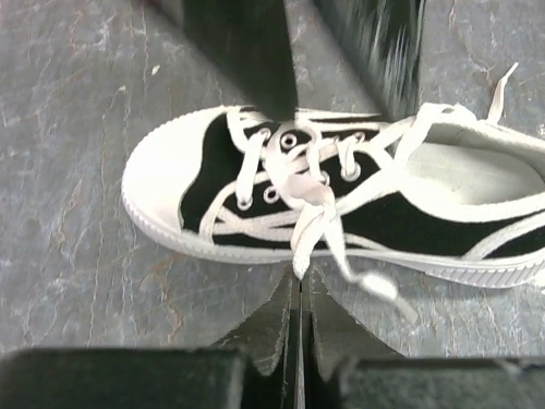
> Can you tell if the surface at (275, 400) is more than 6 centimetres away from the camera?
Nope
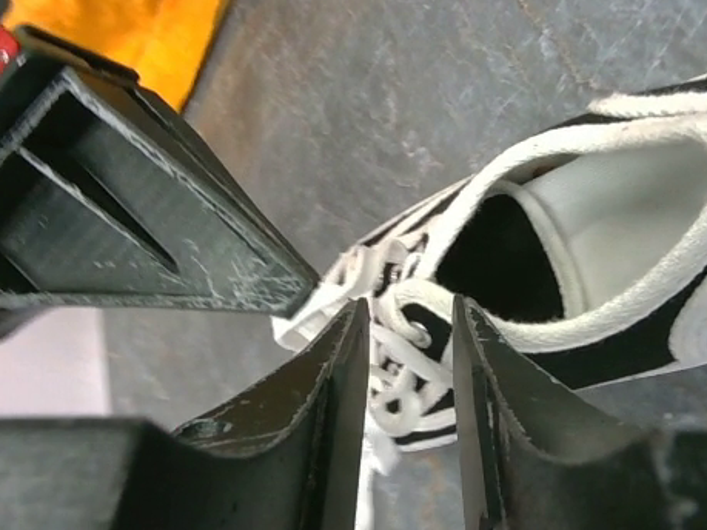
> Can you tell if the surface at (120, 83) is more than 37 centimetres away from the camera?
Nope
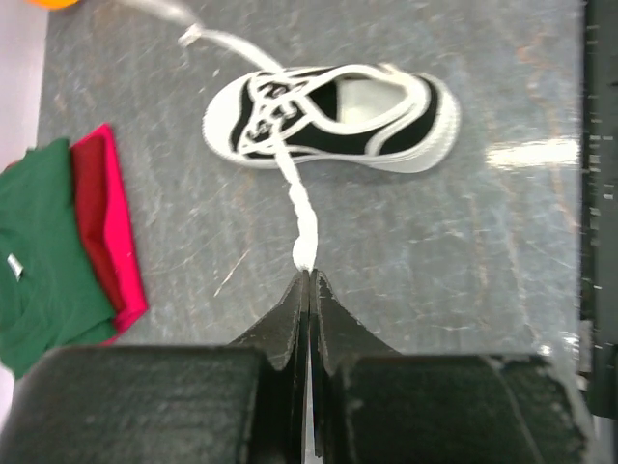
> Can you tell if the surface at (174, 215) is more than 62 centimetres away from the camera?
Nope
